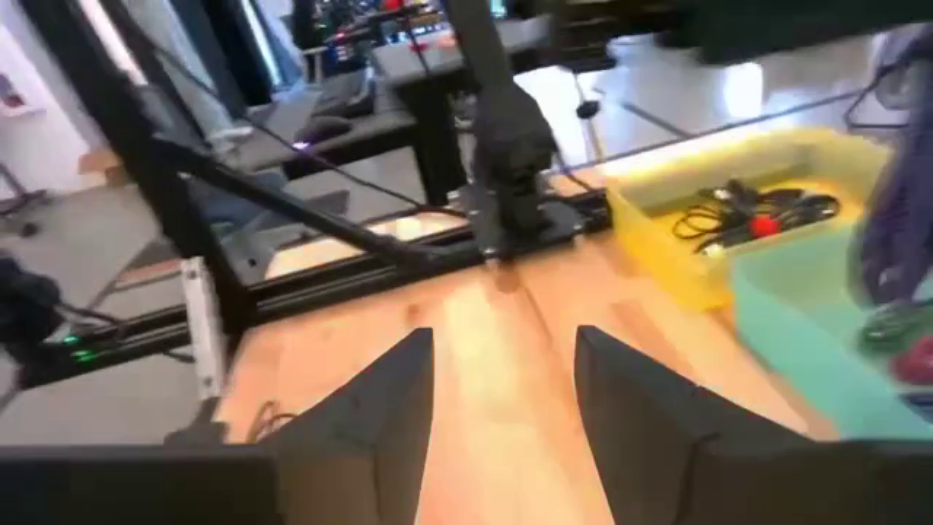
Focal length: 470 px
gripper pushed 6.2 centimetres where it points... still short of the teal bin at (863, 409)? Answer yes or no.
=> Yes
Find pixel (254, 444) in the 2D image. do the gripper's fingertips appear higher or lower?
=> Higher
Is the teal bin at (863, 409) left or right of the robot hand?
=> Right
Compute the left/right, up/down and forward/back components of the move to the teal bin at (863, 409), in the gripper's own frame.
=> 22.2 centimetres to the right; 11.8 centimetres down; 12.9 centimetres forward
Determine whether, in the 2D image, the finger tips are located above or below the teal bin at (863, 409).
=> Above
